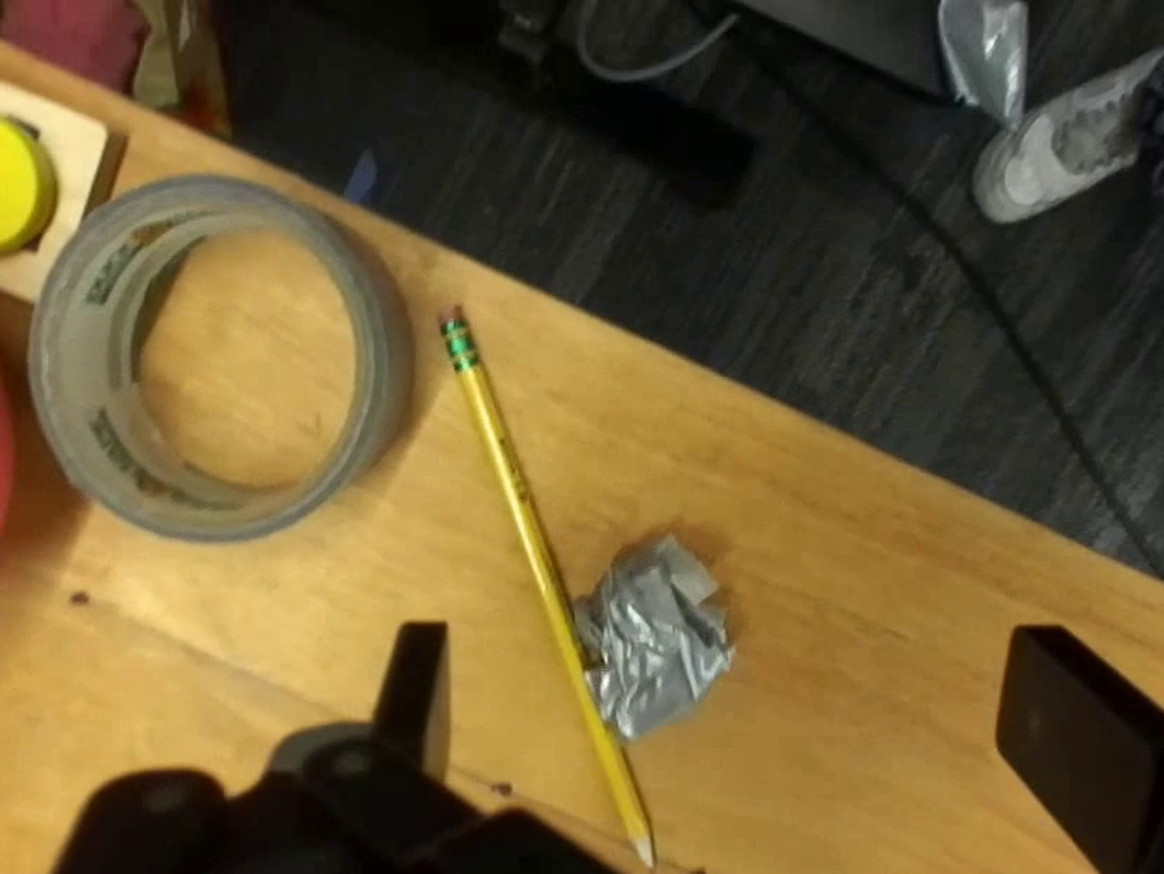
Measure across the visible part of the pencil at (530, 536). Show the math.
Physical size: about 18.2 cm
Opposite edges: (448, 312), (653, 868)
Apparent size = sqrt((653 - 448)^2 + (868 - 312)^2) = 593 px
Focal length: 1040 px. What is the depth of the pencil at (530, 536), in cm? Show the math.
Depth = focal length * physical size / apparent size = 1040 * 18.2 / 593 = 31.9 cm
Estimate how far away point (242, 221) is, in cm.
28.9
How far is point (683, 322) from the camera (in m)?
1.158
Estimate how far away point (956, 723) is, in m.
0.321
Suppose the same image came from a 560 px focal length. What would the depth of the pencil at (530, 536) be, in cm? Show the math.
Depth = focal length * physical size / apparent size = 560 * 18.2 / 593 = 17.2 cm
